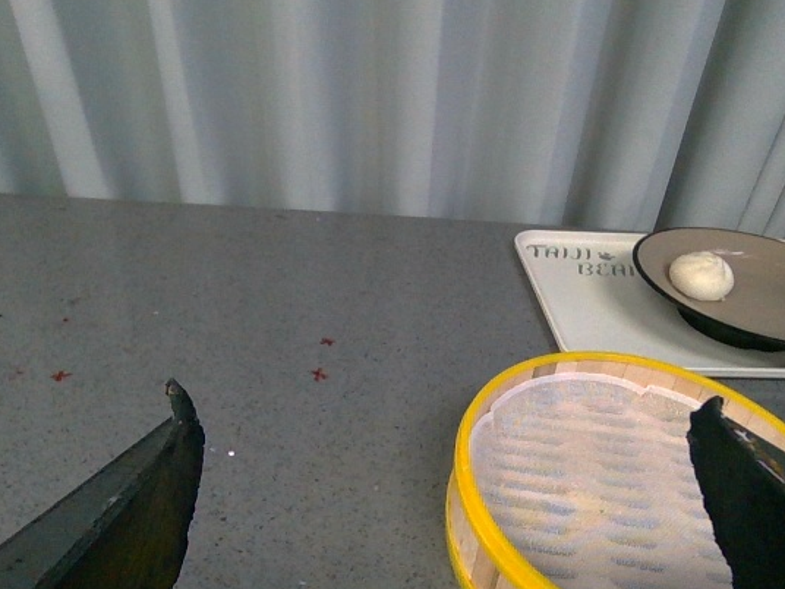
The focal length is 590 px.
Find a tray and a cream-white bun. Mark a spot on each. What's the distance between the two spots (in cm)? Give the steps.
Tray: pixel (599, 305), depth ≈ 60.5 cm
Cream-white bun: pixel (700, 274), depth ≈ 57.9 cm
Difference across the image ≈ 9.7 cm
Depth difference = 60.5 − 57.9 = 2.6 cm
Straight-line distance = √(difference across the image² + depth difference²) = √(9.7² + 2.6²) = 10.0 cm
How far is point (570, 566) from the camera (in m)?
0.32
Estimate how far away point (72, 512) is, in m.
0.07
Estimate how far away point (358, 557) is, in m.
0.34
